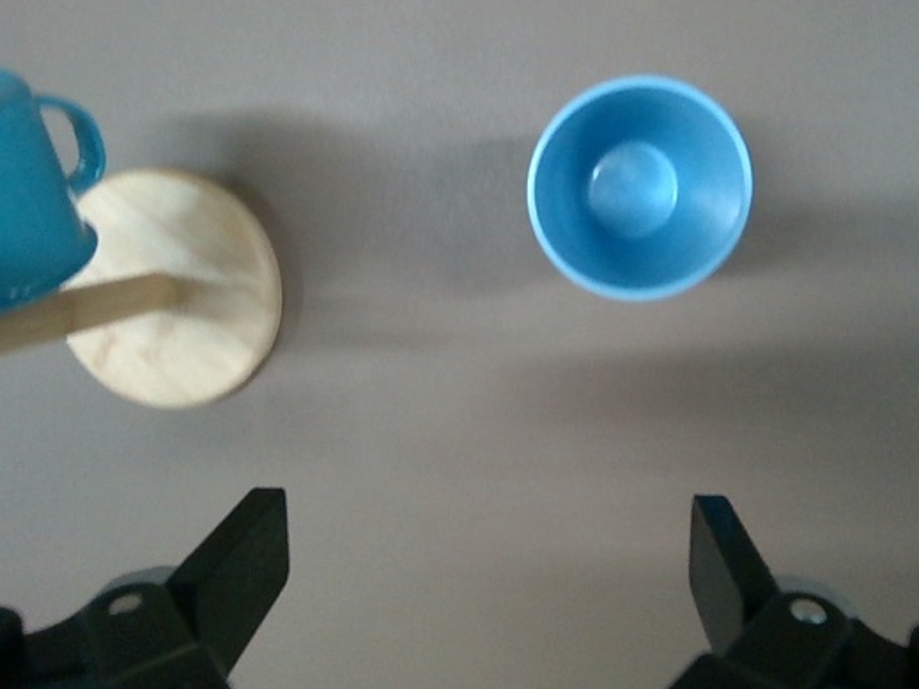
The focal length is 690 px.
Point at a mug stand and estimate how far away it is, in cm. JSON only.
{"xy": [167, 317], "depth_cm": 36.9}
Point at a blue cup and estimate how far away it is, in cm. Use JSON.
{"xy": [640, 176], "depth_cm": 34.2}
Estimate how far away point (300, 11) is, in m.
0.352
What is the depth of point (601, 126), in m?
0.290
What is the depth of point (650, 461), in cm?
36.1
